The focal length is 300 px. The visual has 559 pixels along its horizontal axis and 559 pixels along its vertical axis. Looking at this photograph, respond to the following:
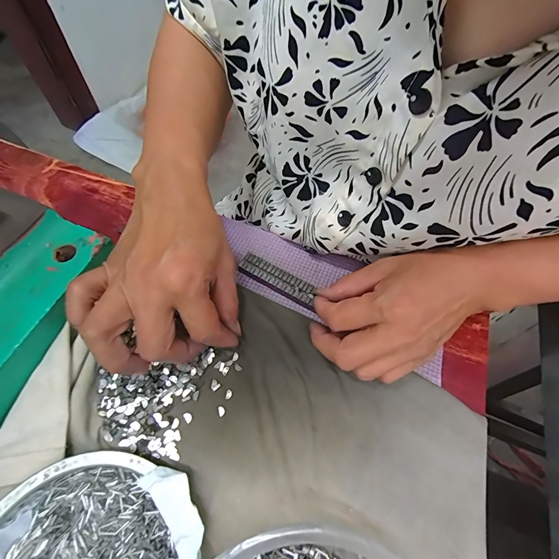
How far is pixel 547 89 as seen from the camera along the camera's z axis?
124mm

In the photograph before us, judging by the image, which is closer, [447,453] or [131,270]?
[131,270]

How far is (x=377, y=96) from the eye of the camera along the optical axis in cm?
17.7

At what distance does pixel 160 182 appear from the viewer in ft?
0.676

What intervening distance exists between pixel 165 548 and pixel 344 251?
9.02 inches

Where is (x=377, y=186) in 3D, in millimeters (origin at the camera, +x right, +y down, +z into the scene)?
(66, -63, 204)

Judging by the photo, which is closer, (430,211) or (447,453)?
(430,211)

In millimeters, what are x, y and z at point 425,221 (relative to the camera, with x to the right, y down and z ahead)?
(91, -36, 188)

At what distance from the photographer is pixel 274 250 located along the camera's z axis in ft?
0.953

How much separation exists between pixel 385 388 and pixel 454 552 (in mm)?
101

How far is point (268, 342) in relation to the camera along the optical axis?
23.4cm

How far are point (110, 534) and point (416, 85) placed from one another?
0.994ft

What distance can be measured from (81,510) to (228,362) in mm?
119

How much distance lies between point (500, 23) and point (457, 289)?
0.457ft

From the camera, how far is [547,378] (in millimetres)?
277

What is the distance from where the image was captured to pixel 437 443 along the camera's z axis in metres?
0.214

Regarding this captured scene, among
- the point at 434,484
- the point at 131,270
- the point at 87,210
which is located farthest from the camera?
the point at 87,210

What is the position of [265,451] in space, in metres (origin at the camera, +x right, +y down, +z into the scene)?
(-0.010, 0.115, 0.204)

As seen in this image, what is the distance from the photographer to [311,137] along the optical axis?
0.221 m

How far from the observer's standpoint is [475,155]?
0.149 metres

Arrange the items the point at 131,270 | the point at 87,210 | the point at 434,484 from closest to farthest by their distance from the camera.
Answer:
the point at 131,270, the point at 434,484, the point at 87,210

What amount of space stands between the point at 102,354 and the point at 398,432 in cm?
20.1
